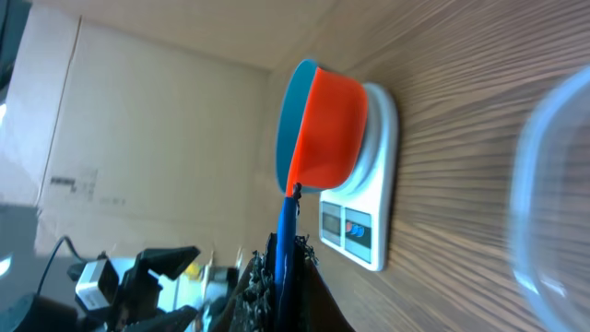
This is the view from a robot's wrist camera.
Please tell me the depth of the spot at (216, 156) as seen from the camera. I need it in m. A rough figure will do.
1.10 m

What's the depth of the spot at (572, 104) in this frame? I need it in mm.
119 mm

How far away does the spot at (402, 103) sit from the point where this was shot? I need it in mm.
342 mm

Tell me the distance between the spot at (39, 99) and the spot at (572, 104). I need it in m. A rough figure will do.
1.20 m

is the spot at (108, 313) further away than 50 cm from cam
no

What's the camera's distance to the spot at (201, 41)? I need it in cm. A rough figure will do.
92 cm

